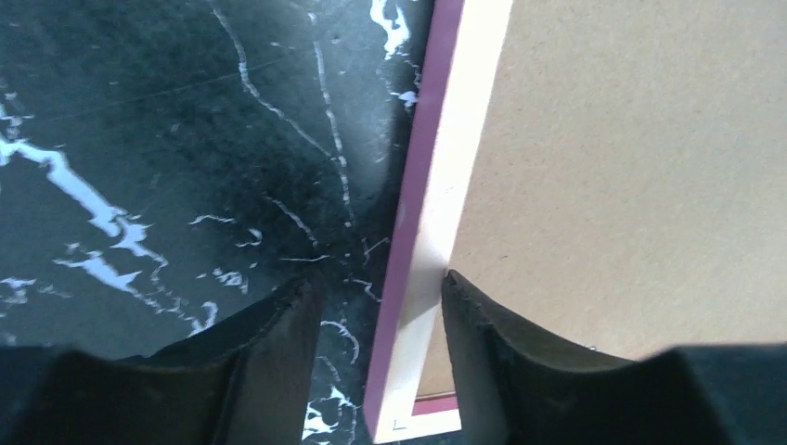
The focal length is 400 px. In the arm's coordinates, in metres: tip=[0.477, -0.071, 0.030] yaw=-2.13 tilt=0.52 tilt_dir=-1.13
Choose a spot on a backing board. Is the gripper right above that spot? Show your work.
Backing board: pixel (631, 167)
Spot straight below the gripper: (372, 260)
Offset right in the picture ≈ 0.116 m
Offset up in the picture ≈ 0.029 m
Picture right, in the arm's axes = (cos(yaw), sin(yaw)) = (cos(-2.13), sin(-2.13)) = (-0.531, -0.848)
Picture up, in the arm's axes = (-sin(yaw), cos(yaw)) = (0.848, -0.531)
Move = offset right × picture right + offset up × picture up = 0.116 × (-0.531, -0.848) + 0.029 × (0.848, -0.531) = (-0.037, -0.114) m
Goal = tip + move = (0.477, -0.071) + (-0.037, -0.114) = (0.440, -0.185) m
Length of the move = √((-0.037)² + (-0.114)²) = 0.120 m
Lined up (within 0.02 m)? 0.120 ≥ 0.02, so no
